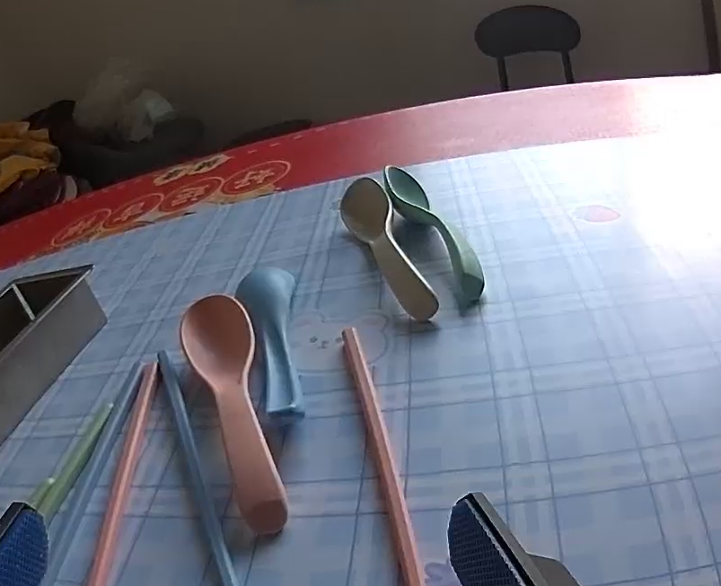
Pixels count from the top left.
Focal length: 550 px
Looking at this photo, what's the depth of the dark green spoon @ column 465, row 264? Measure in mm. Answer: 272 millimetres.
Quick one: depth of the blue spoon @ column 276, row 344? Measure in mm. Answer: 264 millimetres.
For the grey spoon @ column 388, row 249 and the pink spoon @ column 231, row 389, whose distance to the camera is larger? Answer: The grey spoon.
